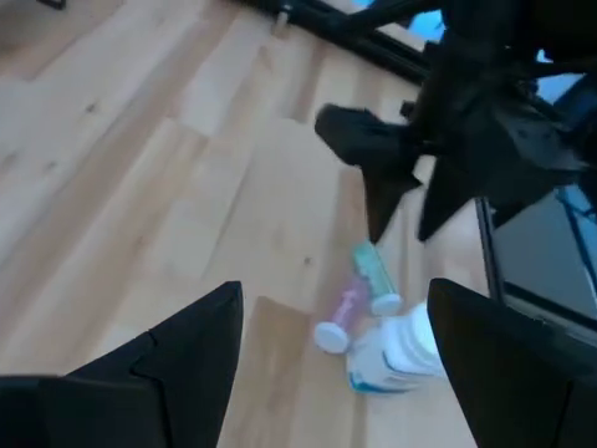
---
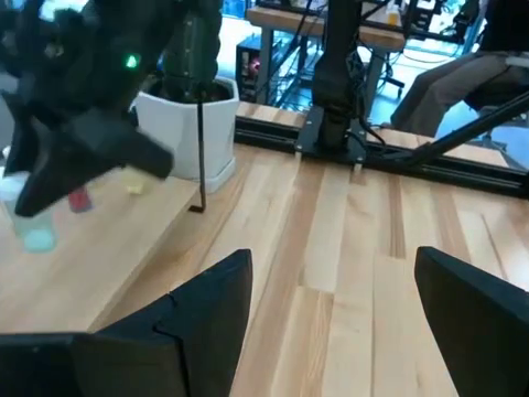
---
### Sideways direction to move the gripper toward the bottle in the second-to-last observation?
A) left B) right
B

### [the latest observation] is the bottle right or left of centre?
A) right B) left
B

